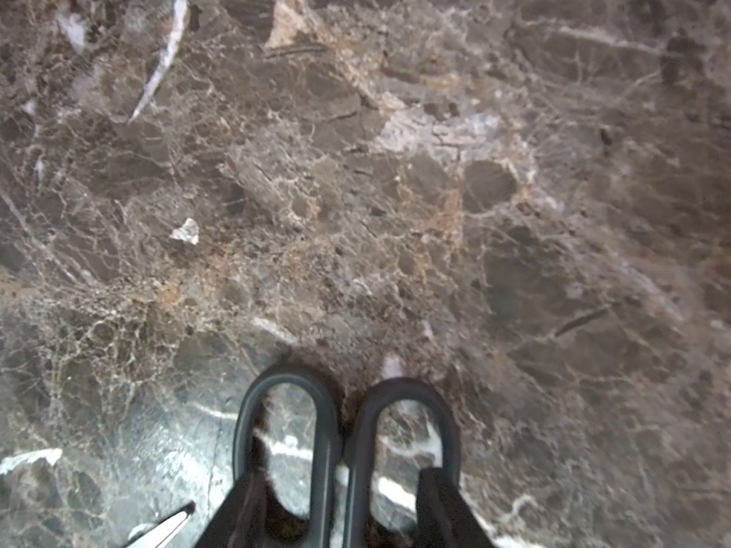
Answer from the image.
From the lens, pixel x=454, y=528 is about 7.6 centimetres away.
From the viewpoint of this photo, pixel x=677, y=73 is 12.8 centimetres away.
Pixel x=35, y=47 and pixel x=454, y=528 are 19.9 centimetres apart.
Pixel x=289, y=530 lies at a distance from pixel x=651, y=100 of about 17.4 centimetres.
Relative to the camera, pixel x=289, y=530 sits at a depth of 13.2 centimetres.
